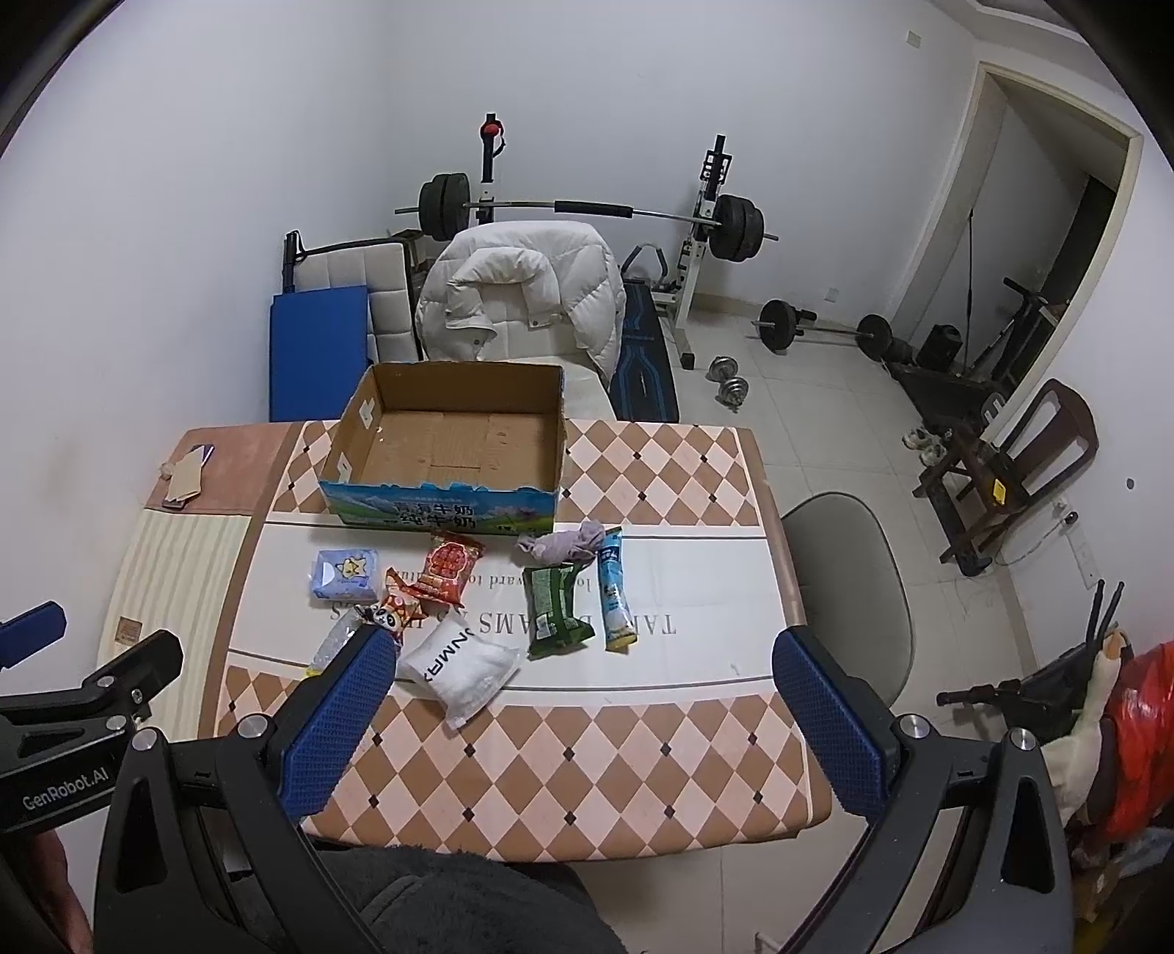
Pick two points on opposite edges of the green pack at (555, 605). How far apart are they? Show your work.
Physical span: about 11.0 cm
Endpoints: (550, 566), (562, 652)
Apparent span = sqrt((562 - 550)^2 + (652 - 566)^2) = 87 px
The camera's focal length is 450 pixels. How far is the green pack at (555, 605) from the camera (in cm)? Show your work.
Distance = focal length * physical span / apparent span = 450 * 11.0 / 87 = 56.9 cm
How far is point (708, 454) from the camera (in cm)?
76.2
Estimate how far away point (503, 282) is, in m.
1.10
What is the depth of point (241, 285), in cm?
78.5
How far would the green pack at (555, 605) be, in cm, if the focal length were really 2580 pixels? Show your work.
Distance = focal length * physical span / apparent span = 2580 * 11.0 / 87 = 326.2 cm
